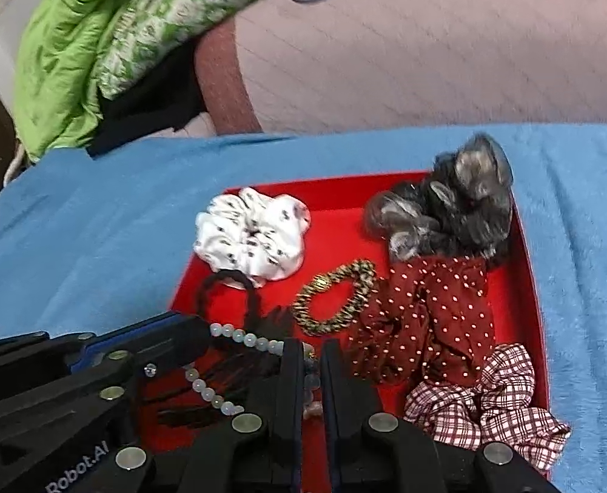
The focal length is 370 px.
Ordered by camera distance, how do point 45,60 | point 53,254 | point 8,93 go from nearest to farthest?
point 53,254 < point 45,60 < point 8,93

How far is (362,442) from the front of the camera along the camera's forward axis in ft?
0.246

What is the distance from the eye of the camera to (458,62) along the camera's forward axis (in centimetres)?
34.2

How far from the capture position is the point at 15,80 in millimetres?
566

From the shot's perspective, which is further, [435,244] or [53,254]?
[53,254]

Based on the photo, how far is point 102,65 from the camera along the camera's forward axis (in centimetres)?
50.9

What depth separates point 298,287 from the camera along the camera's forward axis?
26.7 cm

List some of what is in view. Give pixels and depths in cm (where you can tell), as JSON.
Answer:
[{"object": "beads", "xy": [230, 334]}, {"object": "red checked scrunchie", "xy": [488, 404], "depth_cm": 14.5}]

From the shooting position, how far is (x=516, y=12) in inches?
11.41

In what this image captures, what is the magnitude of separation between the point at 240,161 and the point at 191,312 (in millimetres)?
229

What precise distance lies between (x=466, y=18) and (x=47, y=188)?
0.649m

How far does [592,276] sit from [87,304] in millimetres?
431

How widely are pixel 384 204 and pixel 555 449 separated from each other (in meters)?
0.184

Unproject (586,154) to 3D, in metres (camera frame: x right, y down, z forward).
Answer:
(0.274, -0.091, 0.277)

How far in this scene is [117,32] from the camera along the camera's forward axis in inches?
18.75

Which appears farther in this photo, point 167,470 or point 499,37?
point 499,37

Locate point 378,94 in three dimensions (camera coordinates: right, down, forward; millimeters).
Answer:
(85, -173, 395)

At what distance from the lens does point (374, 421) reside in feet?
0.254
